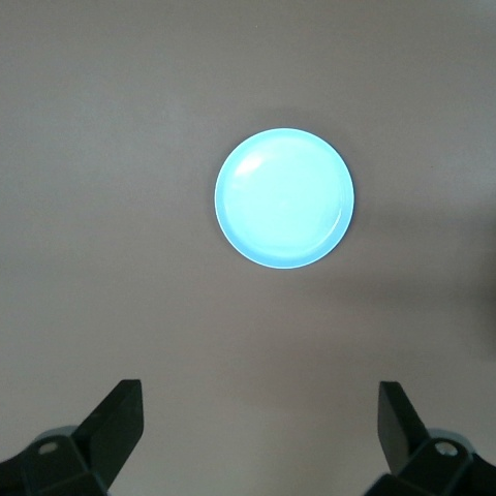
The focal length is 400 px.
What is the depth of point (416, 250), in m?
0.56
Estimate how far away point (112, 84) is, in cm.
52.9
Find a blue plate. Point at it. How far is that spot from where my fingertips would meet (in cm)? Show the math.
Where the fingertips would meet: pixel (260, 403), depth ≈ 16.4 cm
Blue plate: pixel (283, 186), depth ≈ 54.4 cm
Forward = object depth - fingertip depth = 54.4 - 16.4 = 38.0 cm
Right of the fingertips ≈ 0.8 cm
Down from the fingertips ≈ -15.2 cm
Total distance = √(forward² + right² + down²) = √(38.0² + 0.8² + (-15.2)²) = 40.9 cm
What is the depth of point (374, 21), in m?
0.51
